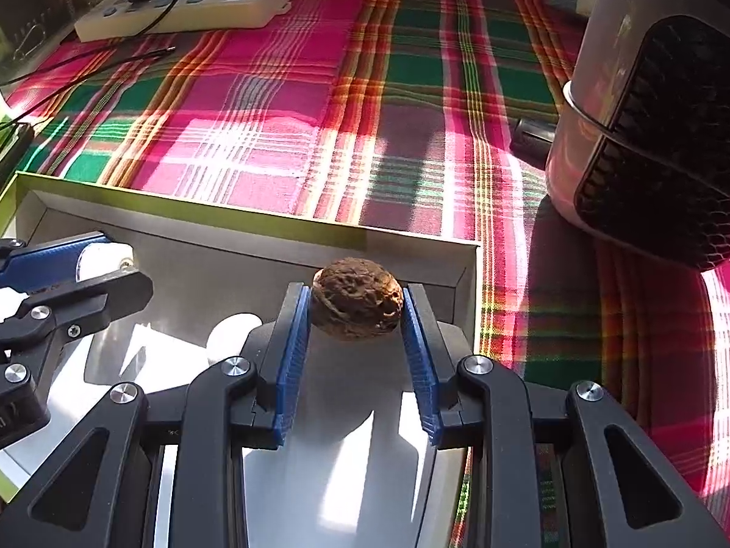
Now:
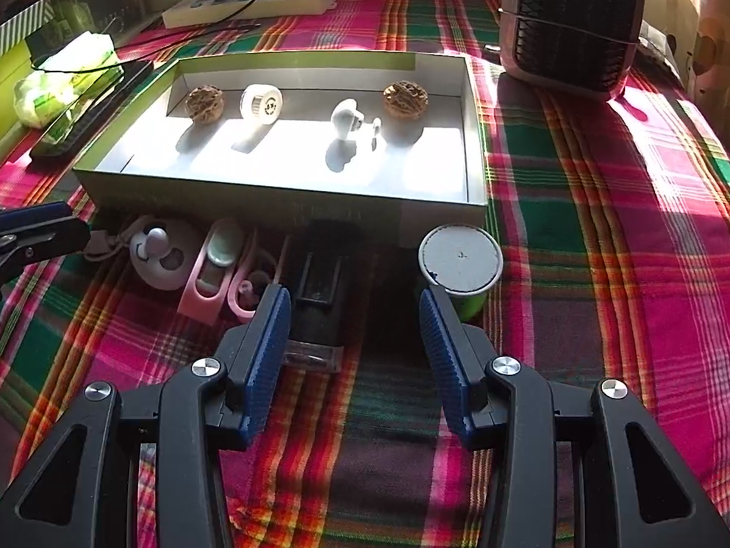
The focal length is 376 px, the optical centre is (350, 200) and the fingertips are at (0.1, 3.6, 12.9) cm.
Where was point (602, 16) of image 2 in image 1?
out of view
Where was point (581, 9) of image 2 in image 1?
[718, 140]
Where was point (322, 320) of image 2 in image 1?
out of view
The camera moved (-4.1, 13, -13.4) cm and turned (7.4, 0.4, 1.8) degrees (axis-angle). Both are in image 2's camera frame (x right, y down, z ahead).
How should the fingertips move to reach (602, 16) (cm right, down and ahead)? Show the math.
In image 1: out of view, so can't triangulate
Depth ≈ 20.9 cm
Right of the camera ≈ 18.8 cm
Down from the camera ≈ -13.7 cm
Offset = (right, down, depth) - fingertips = (18.8, -13.7, 20.9) - (0.1, 3.6, 12.9) = (18.7, -17.3, 8.0) cm
Would the fingertips close on that exact spot? no
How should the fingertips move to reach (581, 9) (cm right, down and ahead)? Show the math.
In image 1: (718, 140)
Lens distortion: too large to triangulate
Depth ≈ 21.4 cm
Right of the camera ≈ 17.1 cm
Down from the camera ≈ -14.2 cm
Offset = (right, down, depth) - fingertips = (17.1, -14.2, 21.4) - (0.1, 3.6, 12.9) = (17.0, -17.8, 8.5) cm
Would the fingertips close on that exact spot? no
